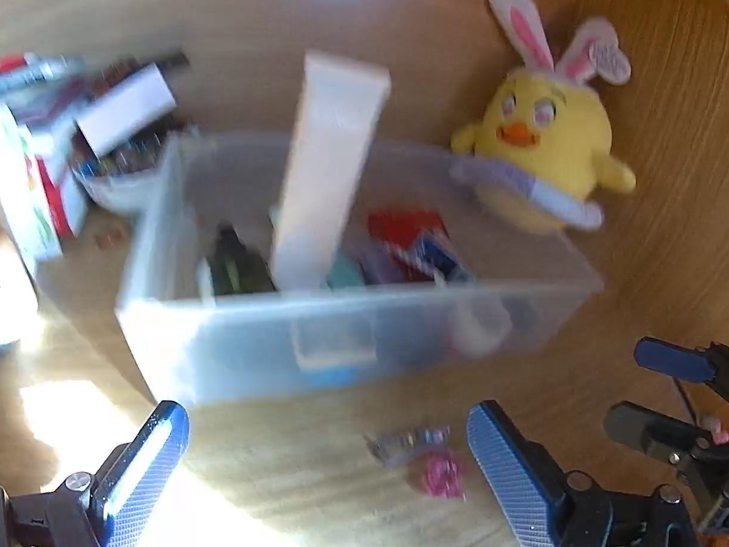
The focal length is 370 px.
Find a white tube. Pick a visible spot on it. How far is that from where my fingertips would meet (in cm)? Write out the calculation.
Where the fingertips would meet: at (328, 399), depth ~ 13.1 cm
White tube: at (344, 97), depth ~ 12.2 cm
Ahead = object depth - fingertip depth = 12.2 - 13.1 = -0.9 cm
Right of the fingertips ~ 0.6 cm
Down from the fingertips ~ -11.2 cm
Straight-line distance = sqrt(ahead**2 + right**2 + down**2) = sqrt((-0.9)**2 + 0.6**2 + (-11.2)**2) = 11.3 cm
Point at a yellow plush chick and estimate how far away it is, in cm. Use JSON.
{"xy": [545, 124], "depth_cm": 26.3}
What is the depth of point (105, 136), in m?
0.210
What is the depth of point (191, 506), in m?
0.139
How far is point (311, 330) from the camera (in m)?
0.145
